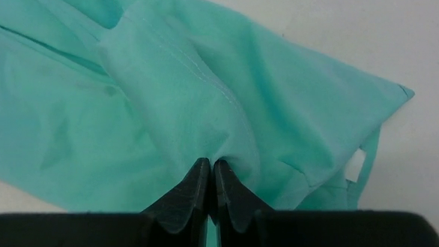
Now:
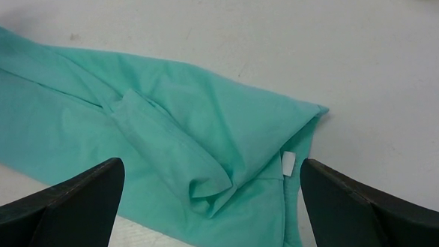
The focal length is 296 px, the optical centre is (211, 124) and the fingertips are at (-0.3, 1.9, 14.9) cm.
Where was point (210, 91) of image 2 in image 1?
[250, 47]
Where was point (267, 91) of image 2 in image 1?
[332, 58]
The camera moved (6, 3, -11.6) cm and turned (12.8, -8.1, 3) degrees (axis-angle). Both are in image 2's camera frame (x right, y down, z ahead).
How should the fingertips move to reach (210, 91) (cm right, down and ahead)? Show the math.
In image 1: (250, 47)
Lens distortion: small
Corrected for the turn = (250, 47) rotated by (-12.8, 8.1, -3) degrees = (289, 111)
Disparity in x = 289 − 210 = 79 px
Pixels from centre = 289 − 211 = 78 px
Depth = (focal length × move right − pixels from centre × move ahead) ÷ disparity = (296 × 6 − 78 × (-11.6)) ÷ 79 = (1776 − (-904.8)) ÷ 79 = 2680.8 ÷ 79 = 33.9 cm
Right of the camera = (x − centre x) × depth ÷ focal length = (210 − 211) × 33.9 ÷ 296 = -0.1 cm
Down from the camera = (y − centre y) × depth ÷ focal length = (91 − 124) × 33.9 ÷ 296 = -3.8 cm
From the fingertips = (right, down, depth) − fingertips = (-0.1, -3.8, 33.9) − (-0.3, 1.9, 14.9) = (0.2, -5.7, 19.0) cm
Between the fingers? no
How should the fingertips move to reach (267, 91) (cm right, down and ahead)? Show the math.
In image 1: (332, 58)
Lens distortion: small
Corrected for the turn = (332, 58) rotated by (-12.8, 8.1, -3) degrees = (378, 115)
Disparity in x = 378 − 267 = 111 px
Pixels from centre = 378 − 211 = 167 px
Depth = (focal length × move right − pixels from centre × move ahead) ÷ disparity = (296 × 6 − 167 × (-11.6)) ÷ 111 = (1776 − (-1937.2)) ÷ 111 = 3713.2 ÷ 111 = 33.5 cm
Right of the camera = (x − centre x) × depth ÷ focal length = (267 − 211) × 33.5 ÷ 296 = 6.3 cm
Down from the camera = (y − centre y) × depth ÷ focal length = (91 − 124) × 33.5 ÷ 296 = -3.7 cm
From the fingertips = (right, down, depth) − fingertips = (6.3, -3.7, 33.5) − (-0.3, 1.9, 14.9) = (6.6, -5.6, 18.6) cm
Between the fingers? no
